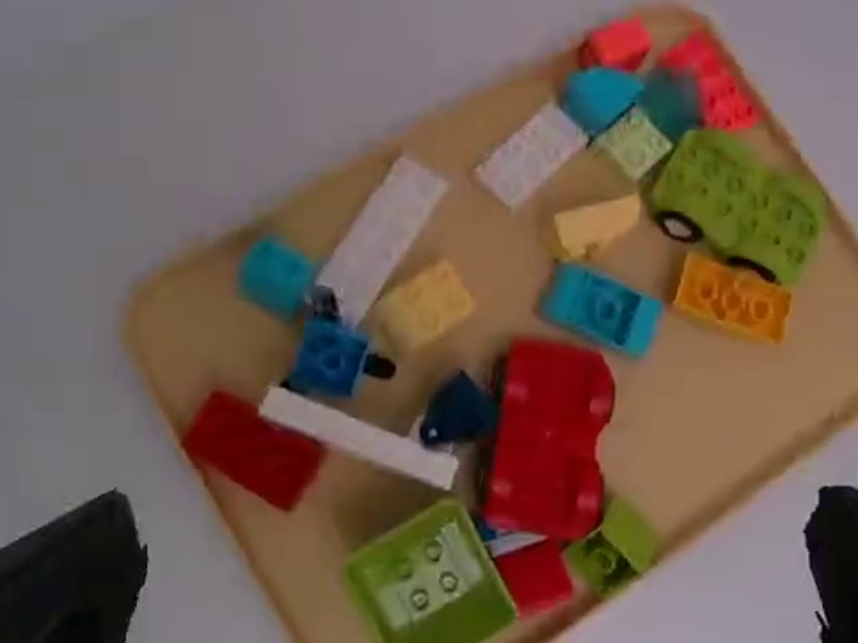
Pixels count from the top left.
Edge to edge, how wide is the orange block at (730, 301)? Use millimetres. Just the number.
35

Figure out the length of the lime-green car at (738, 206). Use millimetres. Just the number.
98

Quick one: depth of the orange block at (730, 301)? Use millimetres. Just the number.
379

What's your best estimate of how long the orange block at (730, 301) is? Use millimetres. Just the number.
65

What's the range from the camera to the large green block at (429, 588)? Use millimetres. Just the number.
336

